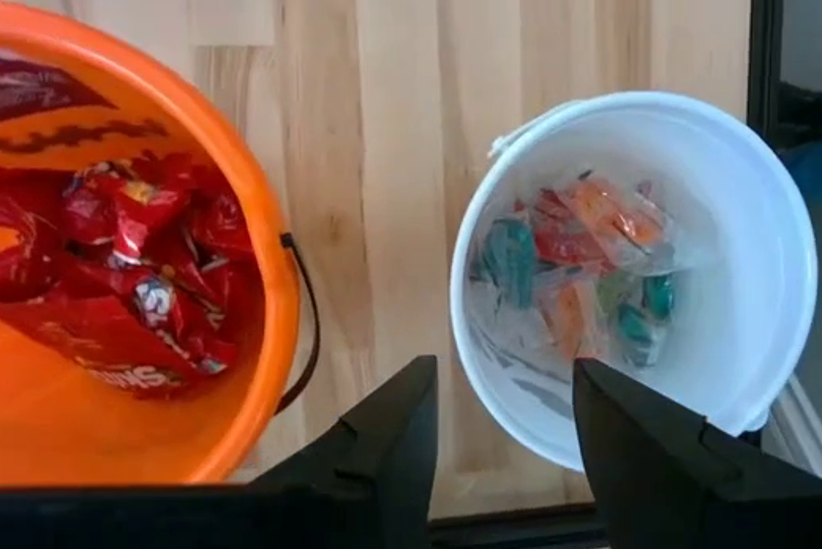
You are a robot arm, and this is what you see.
How much left-right adjustment before the fingers are lined up with the orange bucket at pixel (51, 427)? left: 17.9 cm
How long is a straight line from the fingertips to the teal candy at pixel (511, 252)? 15.1 cm
Where does the orange bucket at pixel (51, 427) lie vertically with respect to the gripper's line of approach, according to the wrist camera? down: 6.9 cm
